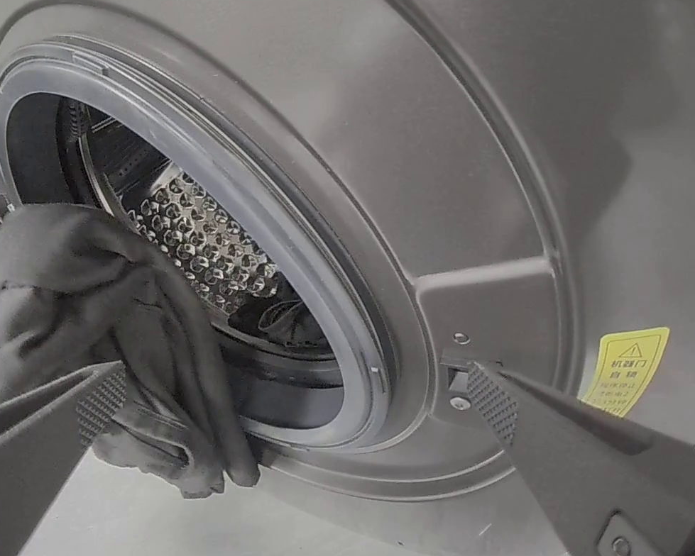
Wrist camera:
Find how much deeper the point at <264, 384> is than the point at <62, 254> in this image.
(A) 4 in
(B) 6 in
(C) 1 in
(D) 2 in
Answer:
B
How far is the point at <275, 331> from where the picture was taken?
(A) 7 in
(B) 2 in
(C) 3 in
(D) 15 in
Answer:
D
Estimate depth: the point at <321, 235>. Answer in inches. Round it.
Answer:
5 in.
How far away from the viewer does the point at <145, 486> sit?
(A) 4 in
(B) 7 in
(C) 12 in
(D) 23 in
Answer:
D
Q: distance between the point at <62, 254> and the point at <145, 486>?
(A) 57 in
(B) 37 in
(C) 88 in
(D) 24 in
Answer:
D
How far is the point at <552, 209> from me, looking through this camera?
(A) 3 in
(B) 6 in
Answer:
A
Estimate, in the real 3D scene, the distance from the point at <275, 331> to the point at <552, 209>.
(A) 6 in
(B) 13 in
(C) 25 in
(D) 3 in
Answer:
B
